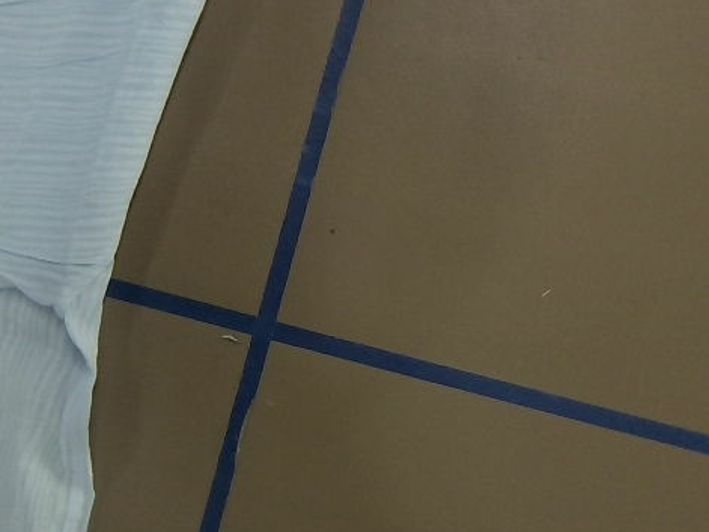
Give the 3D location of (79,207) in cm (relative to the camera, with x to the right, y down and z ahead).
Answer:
(-13.6, -2.9, 34.3)

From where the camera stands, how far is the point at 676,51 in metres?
0.36

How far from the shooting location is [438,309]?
35.6cm

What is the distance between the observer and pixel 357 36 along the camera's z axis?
0.36 m

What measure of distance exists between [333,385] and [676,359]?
6.94 inches

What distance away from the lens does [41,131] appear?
1.148 feet

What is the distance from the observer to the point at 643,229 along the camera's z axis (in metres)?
0.36

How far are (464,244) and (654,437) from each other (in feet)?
0.46

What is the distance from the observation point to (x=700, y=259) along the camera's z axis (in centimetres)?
35.7

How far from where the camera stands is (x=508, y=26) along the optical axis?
0.36 meters

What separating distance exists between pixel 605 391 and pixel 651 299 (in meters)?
0.05

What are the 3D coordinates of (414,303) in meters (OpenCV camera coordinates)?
(0.031, 0.019, 0.356)

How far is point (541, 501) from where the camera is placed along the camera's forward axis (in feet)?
1.17

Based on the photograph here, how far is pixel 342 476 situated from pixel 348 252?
11.5cm

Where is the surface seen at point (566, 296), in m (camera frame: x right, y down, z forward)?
(0.109, 0.015, 0.357)

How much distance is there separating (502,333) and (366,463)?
0.10 meters

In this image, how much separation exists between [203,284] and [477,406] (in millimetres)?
154

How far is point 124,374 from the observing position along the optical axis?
355 millimetres
